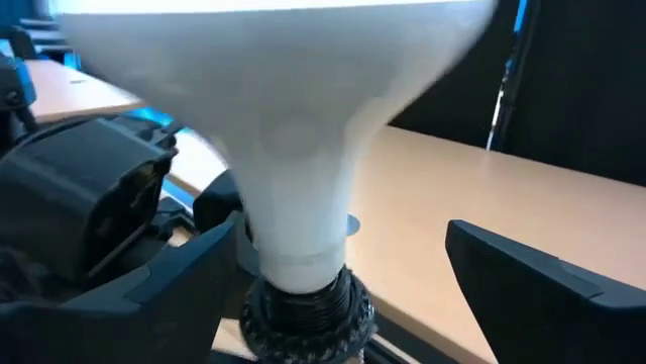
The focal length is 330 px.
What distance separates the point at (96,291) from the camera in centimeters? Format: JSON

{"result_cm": 6.0}

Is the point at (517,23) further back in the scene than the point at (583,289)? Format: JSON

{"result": true}

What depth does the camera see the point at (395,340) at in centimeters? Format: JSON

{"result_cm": 38.6}

